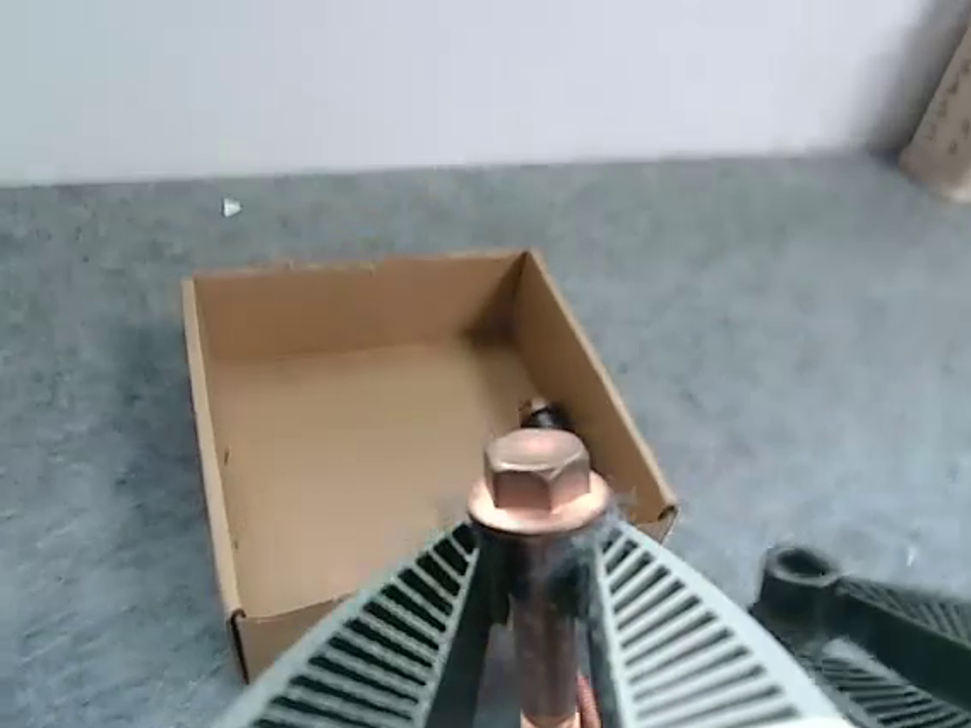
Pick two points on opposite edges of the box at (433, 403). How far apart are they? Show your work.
Actual span ≈ 15.2 cm
Endpoints: (204, 483), (592, 349)
Span in pixels = √((592 - 204)² + (483 - 349)²) = 410 px
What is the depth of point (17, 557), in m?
0.274
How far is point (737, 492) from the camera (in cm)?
35.1
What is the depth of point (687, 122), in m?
0.528
